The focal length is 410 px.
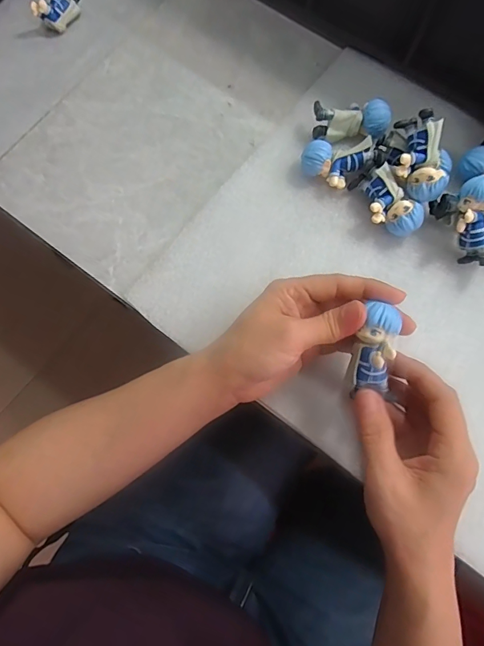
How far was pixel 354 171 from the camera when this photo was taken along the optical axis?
1.105ft

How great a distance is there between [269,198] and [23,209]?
205mm

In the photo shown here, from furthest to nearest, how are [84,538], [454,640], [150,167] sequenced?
[84,538] → [150,167] → [454,640]

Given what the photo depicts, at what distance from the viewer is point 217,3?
0.404 meters

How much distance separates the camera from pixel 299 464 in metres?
0.514

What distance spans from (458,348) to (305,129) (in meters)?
0.222

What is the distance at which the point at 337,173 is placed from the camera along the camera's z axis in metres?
0.335

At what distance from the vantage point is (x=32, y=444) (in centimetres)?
28.2

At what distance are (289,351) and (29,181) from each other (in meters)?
0.268

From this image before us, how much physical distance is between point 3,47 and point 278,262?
0.337 m

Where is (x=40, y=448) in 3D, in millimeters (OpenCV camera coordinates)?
(-137, 85, 277)

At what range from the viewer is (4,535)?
0.859 ft

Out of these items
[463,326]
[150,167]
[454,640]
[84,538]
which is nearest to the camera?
[454,640]

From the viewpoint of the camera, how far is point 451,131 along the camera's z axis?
381mm

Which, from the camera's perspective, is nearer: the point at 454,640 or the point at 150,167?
the point at 454,640

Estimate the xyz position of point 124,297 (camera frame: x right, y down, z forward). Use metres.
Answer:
(-0.091, -0.019, 0.319)

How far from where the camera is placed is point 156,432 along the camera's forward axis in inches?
10.97

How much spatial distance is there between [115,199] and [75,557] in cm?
35.5

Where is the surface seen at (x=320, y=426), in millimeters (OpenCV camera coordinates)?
(56, 75, 297)

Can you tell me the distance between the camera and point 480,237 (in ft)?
1.026

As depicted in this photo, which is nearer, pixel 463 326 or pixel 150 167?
pixel 463 326

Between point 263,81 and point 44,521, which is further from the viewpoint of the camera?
point 263,81

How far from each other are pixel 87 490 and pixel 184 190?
24.5 cm
